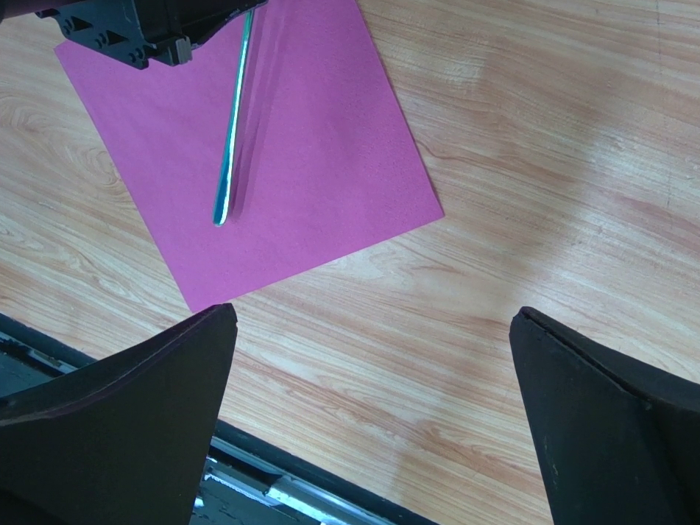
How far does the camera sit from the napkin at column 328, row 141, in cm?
28.3 cm
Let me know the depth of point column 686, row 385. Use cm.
8.3 cm
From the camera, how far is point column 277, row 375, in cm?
35.0 cm
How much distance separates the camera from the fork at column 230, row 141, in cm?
30.0 cm
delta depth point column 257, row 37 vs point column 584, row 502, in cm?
18.3 cm
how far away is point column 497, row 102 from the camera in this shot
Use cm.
24.7 cm
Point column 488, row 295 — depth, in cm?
28.0 cm
